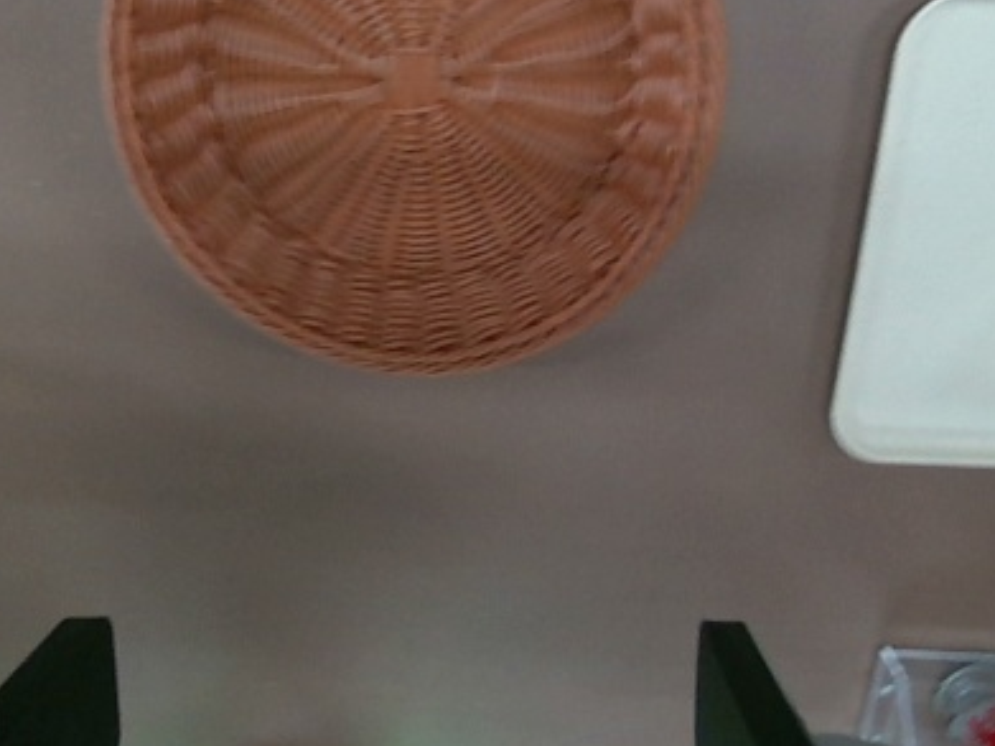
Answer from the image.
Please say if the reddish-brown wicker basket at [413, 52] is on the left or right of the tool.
left

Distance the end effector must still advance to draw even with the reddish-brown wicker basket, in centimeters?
~36.3cm

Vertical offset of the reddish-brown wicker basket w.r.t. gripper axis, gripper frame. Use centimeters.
up 12.9cm

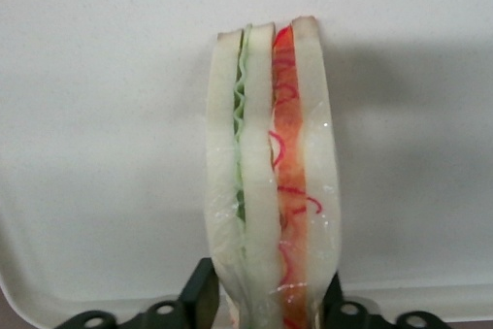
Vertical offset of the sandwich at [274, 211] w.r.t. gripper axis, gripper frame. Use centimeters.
up 3.7cm

